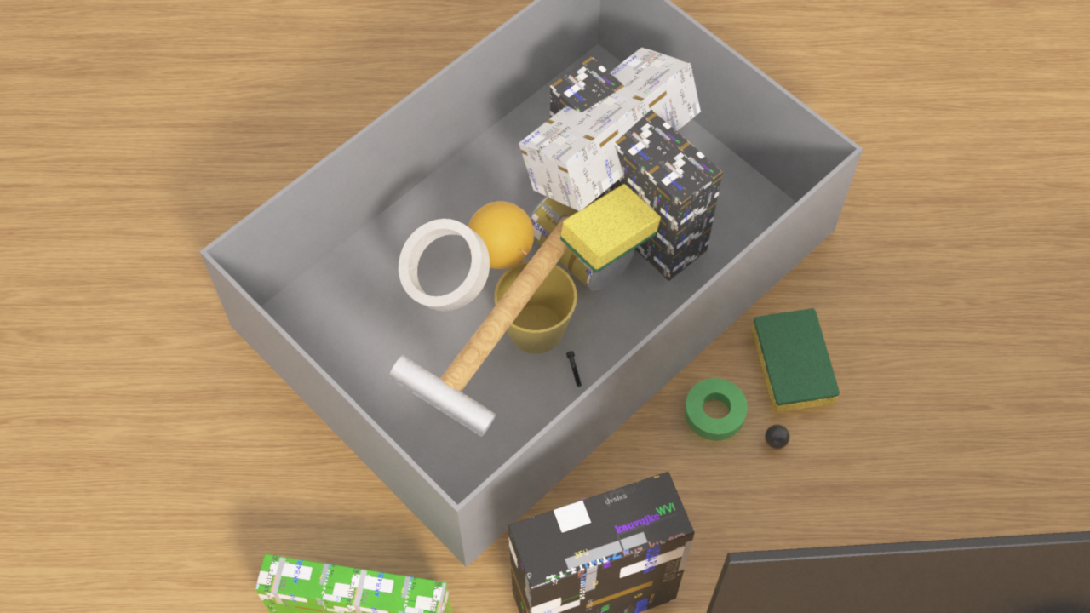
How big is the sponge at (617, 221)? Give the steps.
True span ≈ 10.1 cm
Endpoints: (572, 251), (647, 203)
Apparent span = sqrt((647 - 572)^2 + (251 - 203)^2) = 89 px
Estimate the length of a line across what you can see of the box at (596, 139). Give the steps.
True span ≈ 22.4 cm
Endpoints: (533, 189), (691, 66)
Apparent span = sqrt((691 - 533)^2 + (189 - 66)^2) = 200 px
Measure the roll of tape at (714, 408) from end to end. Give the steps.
True span ≈ 6.7 cm
Endpoints: (686, 401), (745, 416)
Apparent span = sqrt((745 - 686)^2 + (416 - 401)^2) = 61 px
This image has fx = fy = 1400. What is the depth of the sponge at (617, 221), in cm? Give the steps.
Depth = focal length * true span / apparent span = 1400 * 10.1 / 89 = 158.9 cm
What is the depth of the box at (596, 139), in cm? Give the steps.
Depth = focal length * true span / apparent span = 1400 * 22.4 / 200 = 156.8 cm
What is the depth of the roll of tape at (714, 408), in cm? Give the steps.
Depth = focal length * true span / apparent span = 1400 * 6.7 / 61 = 153.8 cm
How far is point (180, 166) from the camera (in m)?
1.724
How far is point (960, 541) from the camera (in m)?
1.003
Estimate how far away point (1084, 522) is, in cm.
150.7
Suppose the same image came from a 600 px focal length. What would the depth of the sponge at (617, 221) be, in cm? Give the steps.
Depth = focal length * true span / apparent span = 600 * 10.1 / 89 = 68.1 cm
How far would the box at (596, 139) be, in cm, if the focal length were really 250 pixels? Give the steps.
Depth = focal length * true span / apparent span = 250 * 22.4 / 200 = 28.0 cm
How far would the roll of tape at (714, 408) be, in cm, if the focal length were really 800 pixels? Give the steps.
Depth = focal length * true span / apparent span = 800 * 6.7 / 61 = 87.9 cm
